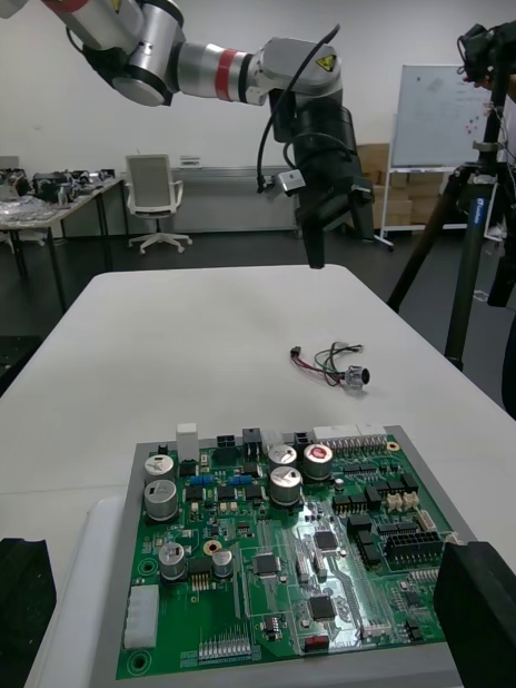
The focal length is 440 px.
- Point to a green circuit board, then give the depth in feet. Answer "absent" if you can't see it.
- <211, 521>, 0.8 ft
